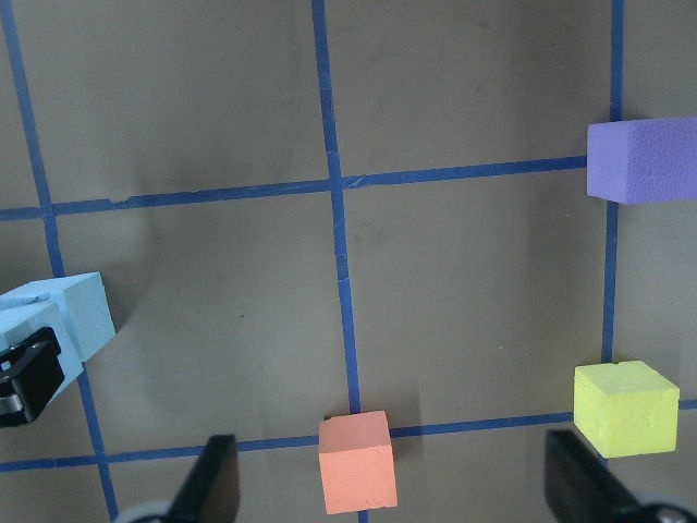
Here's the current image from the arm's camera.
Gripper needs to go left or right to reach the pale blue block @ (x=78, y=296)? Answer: left
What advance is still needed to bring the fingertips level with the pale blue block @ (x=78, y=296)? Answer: 24.2 centimetres
